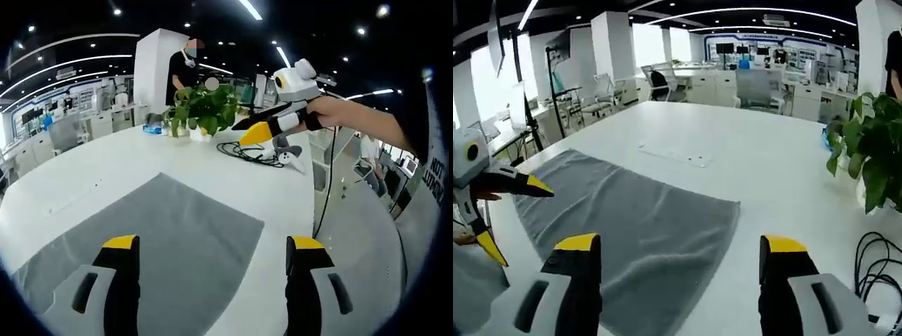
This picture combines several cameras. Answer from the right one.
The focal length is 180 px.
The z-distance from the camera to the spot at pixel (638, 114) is 100.1 cm.
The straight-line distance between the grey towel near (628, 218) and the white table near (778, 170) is 41.3 cm.
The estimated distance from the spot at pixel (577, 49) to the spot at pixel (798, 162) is 538.3 cm.
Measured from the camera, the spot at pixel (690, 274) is 26.2 cm away.
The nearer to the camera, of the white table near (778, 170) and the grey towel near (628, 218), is the grey towel.
